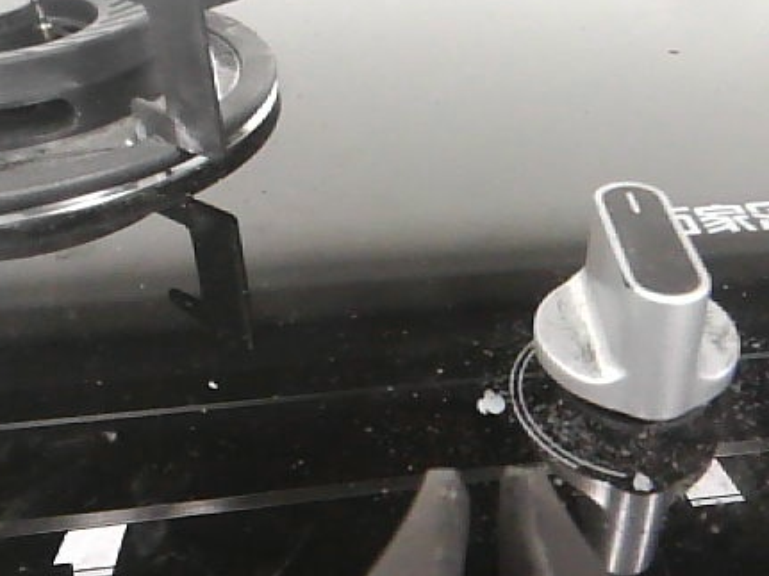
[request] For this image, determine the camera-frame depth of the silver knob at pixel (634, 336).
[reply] 16.3 cm
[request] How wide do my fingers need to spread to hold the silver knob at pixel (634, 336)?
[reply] 3.7 cm
